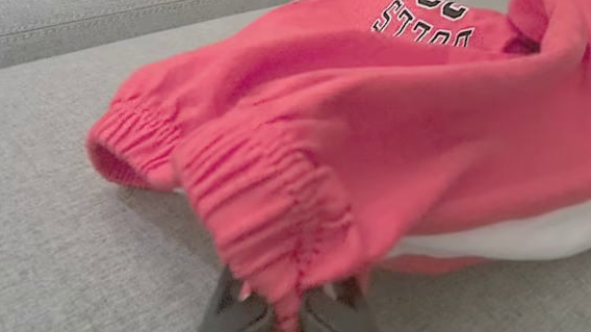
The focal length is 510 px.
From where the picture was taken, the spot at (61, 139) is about 222 mm away.
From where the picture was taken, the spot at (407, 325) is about 155 mm away.
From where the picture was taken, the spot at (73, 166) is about 205 mm away.
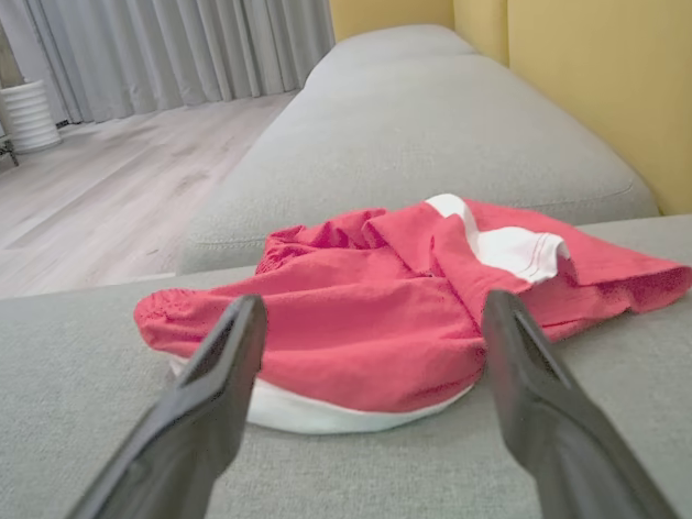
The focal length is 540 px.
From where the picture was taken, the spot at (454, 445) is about 232 mm away.
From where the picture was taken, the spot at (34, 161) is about 2927 mm away.
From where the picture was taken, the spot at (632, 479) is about 68 mm away.
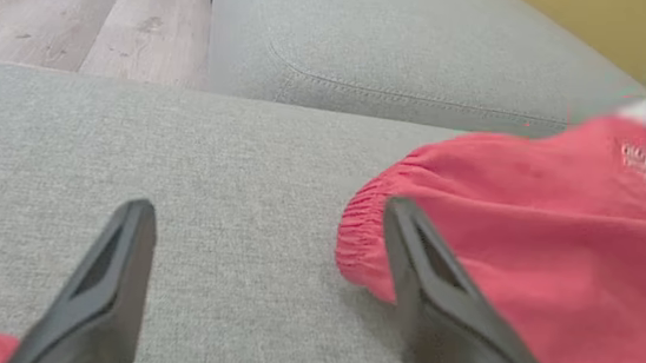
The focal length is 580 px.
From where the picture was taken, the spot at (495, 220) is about 235 mm away.
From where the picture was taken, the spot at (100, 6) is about 1501 mm away.
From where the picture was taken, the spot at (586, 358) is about 219 mm away.
